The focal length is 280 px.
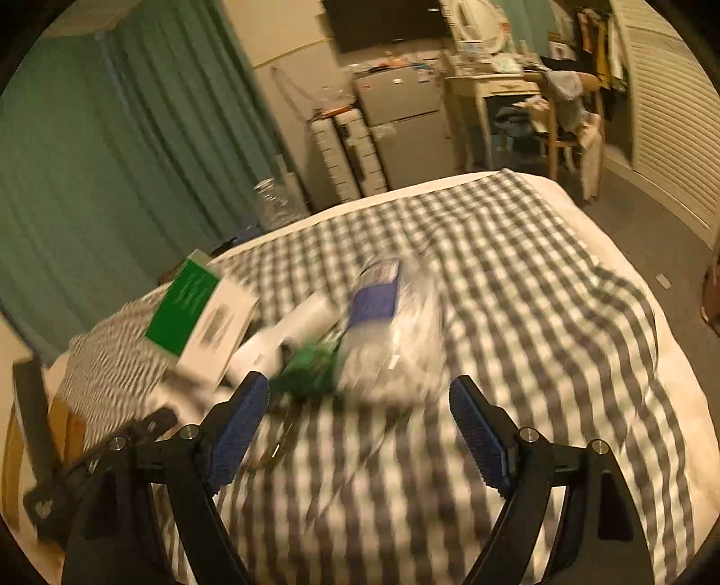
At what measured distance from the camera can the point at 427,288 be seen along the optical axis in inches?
6.23

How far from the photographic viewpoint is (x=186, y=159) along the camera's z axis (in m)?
1.516

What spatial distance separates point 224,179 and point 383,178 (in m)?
1.153

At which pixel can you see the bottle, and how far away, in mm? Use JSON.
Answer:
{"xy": [391, 324], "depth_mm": 141}

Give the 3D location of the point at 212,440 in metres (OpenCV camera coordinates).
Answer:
(-0.045, 0.042, 0.068)

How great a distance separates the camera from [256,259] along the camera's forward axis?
1.008ft

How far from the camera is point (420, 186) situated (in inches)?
12.79

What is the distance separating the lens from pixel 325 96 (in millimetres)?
1174

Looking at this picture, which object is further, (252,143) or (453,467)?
(252,143)

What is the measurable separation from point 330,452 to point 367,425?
3.1 cm

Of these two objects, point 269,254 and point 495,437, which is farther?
point 269,254

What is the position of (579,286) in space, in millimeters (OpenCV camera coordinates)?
(168, -12, 162)

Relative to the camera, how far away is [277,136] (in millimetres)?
1529

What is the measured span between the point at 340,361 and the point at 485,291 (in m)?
0.123

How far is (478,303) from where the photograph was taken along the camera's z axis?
0.633ft

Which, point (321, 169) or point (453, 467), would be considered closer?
point (453, 467)

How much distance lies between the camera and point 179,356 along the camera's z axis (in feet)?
0.570

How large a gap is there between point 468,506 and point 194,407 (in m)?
0.208
